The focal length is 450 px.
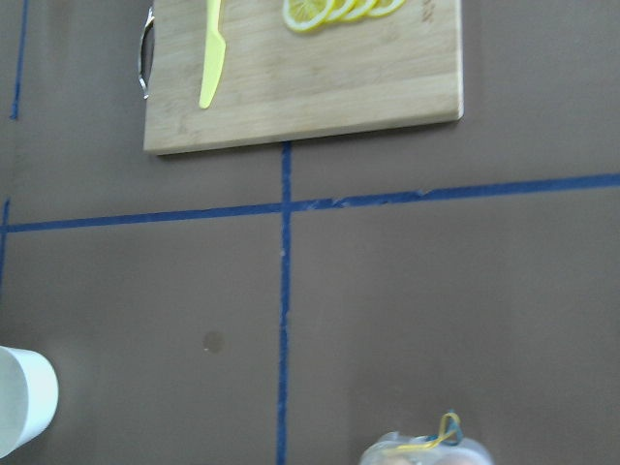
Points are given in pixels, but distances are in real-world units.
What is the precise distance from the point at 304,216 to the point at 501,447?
25.7 cm

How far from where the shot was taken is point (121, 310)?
1.651 feet

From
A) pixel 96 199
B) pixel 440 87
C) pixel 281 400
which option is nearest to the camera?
pixel 440 87

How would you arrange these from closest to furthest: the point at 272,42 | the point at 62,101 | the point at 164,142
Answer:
the point at 272,42
the point at 164,142
the point at 62,101

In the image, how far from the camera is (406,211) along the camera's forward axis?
403mm

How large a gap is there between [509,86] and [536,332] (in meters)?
0.207

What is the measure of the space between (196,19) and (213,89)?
0.293ft

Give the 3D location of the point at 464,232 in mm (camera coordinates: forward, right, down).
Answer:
(383, 131, 2)

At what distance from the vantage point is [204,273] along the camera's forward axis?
0.470 m

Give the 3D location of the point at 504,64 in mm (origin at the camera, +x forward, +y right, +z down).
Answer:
(387, 167, -144)

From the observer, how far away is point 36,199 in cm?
57.3

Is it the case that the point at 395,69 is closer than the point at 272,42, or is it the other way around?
the point at 395,69

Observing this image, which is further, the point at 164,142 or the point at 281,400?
the point at 164,142

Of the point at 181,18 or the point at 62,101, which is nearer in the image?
the point at 181,18

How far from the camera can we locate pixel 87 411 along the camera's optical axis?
503 mm

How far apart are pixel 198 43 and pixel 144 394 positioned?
38.4cm

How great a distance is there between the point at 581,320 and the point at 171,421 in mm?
394

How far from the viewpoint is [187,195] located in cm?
49.0

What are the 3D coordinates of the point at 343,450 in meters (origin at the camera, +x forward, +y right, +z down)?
(0.398, 0.029, 0.195)

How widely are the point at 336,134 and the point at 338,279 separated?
138 mm

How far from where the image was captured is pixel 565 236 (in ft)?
1.165

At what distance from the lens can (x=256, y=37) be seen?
0.462m

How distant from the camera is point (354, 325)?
407 millimetres
